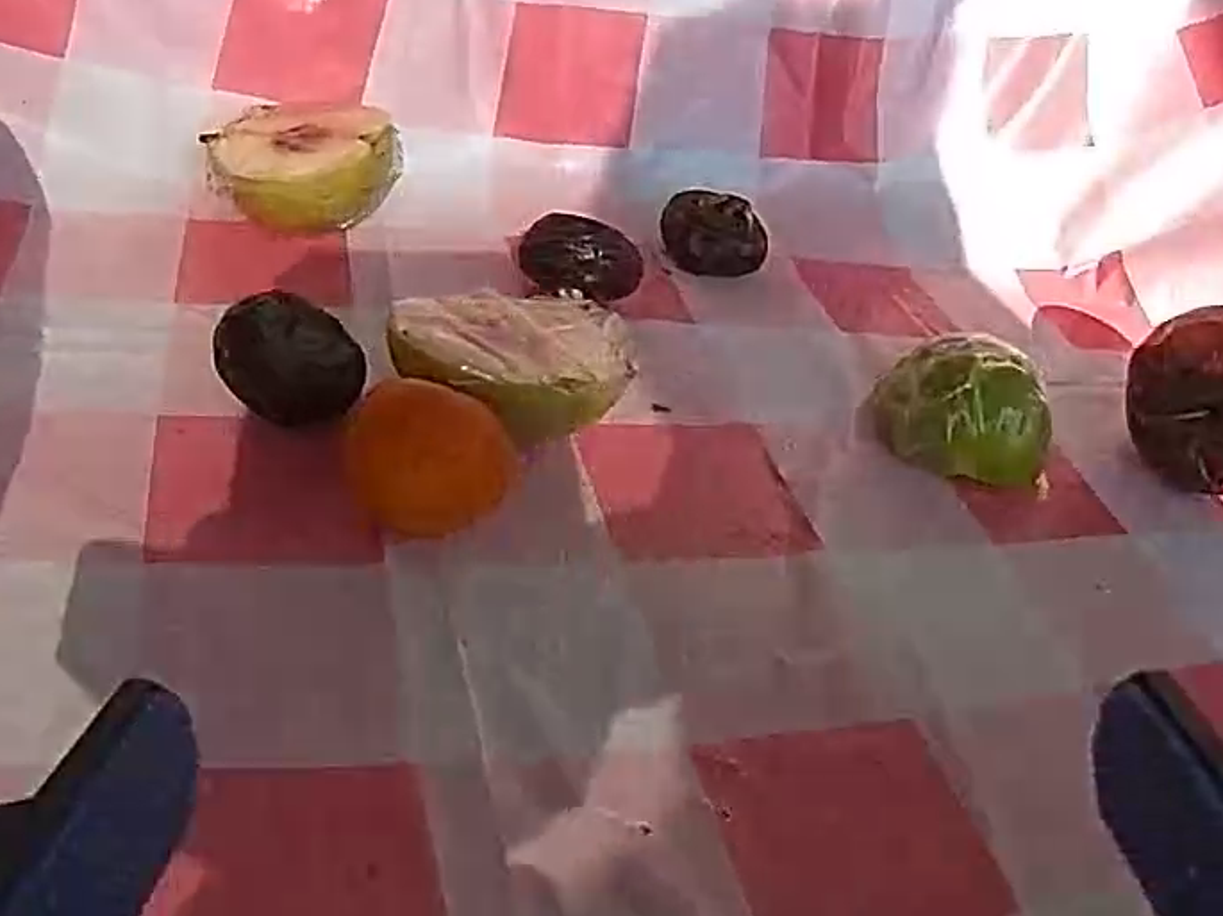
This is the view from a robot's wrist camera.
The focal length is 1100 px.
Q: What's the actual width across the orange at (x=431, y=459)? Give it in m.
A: 0.037
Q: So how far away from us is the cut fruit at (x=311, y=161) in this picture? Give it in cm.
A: 33.9
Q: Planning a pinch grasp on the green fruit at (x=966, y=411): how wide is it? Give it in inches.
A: 2.2
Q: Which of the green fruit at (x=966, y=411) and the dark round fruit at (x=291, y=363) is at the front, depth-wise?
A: dark round fruit
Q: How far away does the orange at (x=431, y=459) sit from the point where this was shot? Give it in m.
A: 0.237
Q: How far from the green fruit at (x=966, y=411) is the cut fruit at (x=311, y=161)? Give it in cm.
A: 21.9
